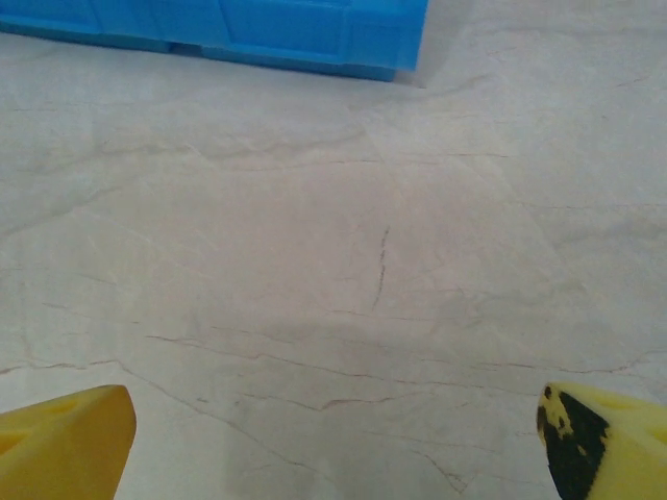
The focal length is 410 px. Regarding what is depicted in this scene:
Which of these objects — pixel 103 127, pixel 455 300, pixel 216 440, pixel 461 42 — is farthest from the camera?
pixel 461 42

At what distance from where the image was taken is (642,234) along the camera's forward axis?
202 millimetres

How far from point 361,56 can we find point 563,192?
13.3cm

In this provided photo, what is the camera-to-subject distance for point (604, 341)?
17.5cm

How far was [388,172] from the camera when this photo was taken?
0.730ft

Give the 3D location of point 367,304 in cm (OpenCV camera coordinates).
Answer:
(1.7, 2.4, 18.4)

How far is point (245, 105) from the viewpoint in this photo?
0.250 m

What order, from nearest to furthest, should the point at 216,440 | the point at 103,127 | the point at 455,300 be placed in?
1. the point at 216,440
2. the point at 455,300
3. the point at 103,127

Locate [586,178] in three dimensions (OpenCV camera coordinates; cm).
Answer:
(14.0, -3.9, 22.0)

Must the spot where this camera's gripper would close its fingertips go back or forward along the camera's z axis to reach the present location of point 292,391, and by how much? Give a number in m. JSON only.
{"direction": "forward", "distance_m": 0.073}

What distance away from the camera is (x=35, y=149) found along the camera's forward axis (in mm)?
234

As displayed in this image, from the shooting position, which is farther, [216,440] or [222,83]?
[222,83]

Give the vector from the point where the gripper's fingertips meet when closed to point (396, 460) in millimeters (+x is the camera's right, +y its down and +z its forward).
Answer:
(24, 43, 59)

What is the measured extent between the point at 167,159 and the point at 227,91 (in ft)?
0.208

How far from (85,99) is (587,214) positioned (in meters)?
0.299

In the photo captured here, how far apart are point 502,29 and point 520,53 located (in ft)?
0.093

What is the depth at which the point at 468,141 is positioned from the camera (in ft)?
0.768

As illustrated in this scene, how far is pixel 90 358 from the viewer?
17.2cm

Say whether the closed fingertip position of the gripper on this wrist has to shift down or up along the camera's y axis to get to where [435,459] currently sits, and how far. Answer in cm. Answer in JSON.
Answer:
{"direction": "down", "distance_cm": 4.3}

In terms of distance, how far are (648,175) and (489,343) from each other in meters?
0.141

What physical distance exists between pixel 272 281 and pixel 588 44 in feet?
0.898

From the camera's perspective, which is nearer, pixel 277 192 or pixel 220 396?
pixel 220 396

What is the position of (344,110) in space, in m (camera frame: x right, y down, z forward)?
(0.010, -0.085, 0.247)

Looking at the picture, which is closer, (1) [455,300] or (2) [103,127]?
(1) [455,300]

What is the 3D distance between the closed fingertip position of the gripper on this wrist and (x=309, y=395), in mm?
76

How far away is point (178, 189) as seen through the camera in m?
0.218

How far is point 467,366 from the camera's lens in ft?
0.557
